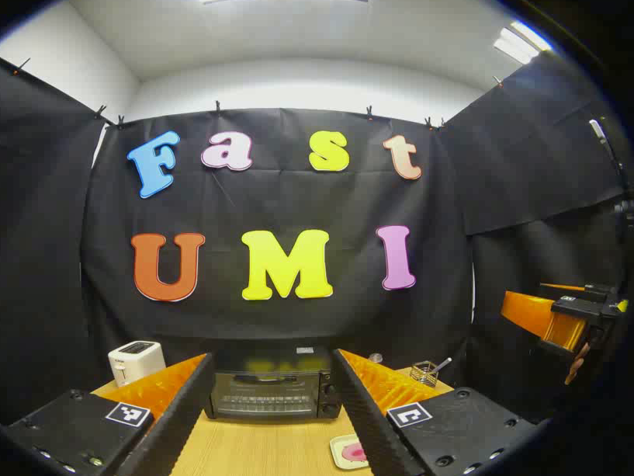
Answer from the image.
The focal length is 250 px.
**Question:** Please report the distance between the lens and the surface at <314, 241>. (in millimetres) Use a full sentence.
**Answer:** The surface at <314, 241> lies at roughly 949 mm from the camera.

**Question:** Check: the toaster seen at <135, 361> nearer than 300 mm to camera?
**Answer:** Nope

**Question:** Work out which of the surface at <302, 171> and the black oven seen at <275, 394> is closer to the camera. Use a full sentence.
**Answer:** Between the black oven seen at <275, 394> and the surface at <302, 171>, the nearer to the camera turns out to be the black oven seen at <275, 394>.

